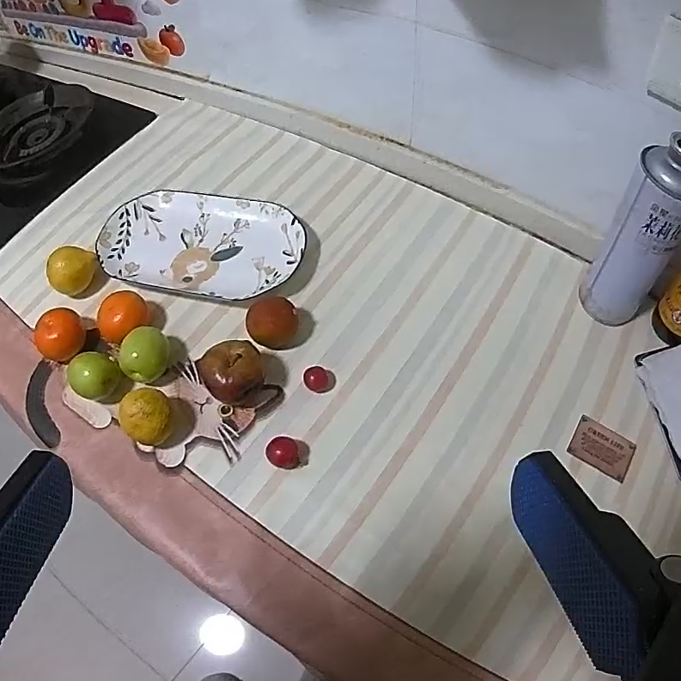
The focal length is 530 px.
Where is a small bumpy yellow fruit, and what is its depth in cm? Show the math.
Pixel: (144, 411)
Edge pixels: (144, 387), (144, 445)
Size in pixels = 445 - 387 = 58 px
Real size ≈ 5.7 cm
Depth = focal length × real size / size in pixels = 530 × 5.7 / 58 = 52.1 cm
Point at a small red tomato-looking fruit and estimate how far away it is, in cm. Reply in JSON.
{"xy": [282, 450], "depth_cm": 49.2}
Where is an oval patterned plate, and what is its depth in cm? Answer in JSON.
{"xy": [230, 249], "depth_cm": 66.0}
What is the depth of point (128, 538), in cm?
120.4
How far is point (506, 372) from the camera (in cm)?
53.5
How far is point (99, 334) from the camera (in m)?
0.61
